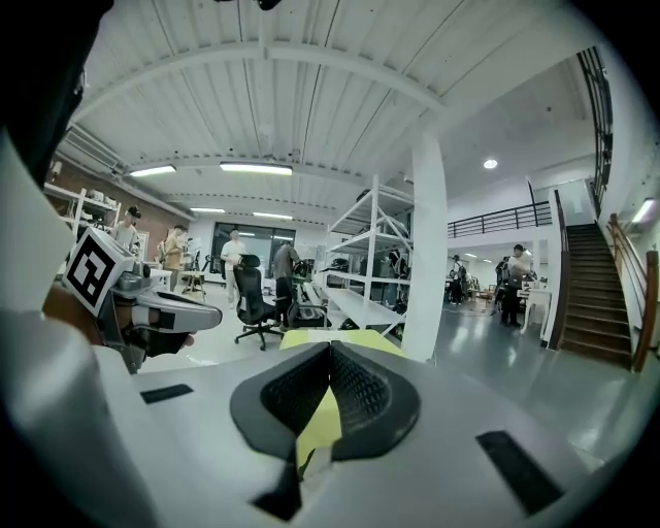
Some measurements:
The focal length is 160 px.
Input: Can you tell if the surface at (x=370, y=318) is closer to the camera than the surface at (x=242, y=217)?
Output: yes
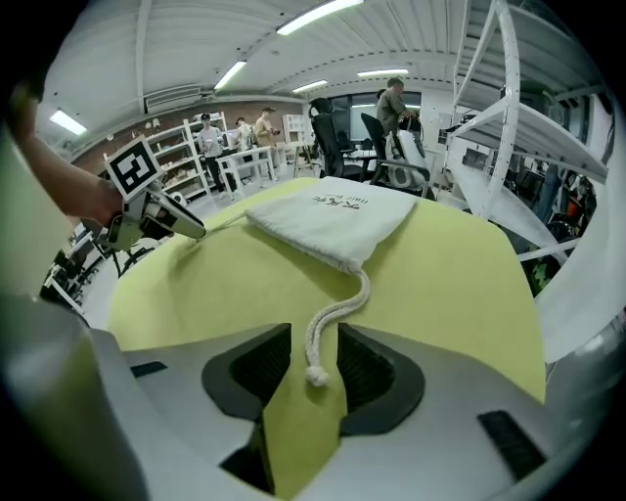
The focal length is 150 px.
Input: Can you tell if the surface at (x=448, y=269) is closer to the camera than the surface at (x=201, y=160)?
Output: yes
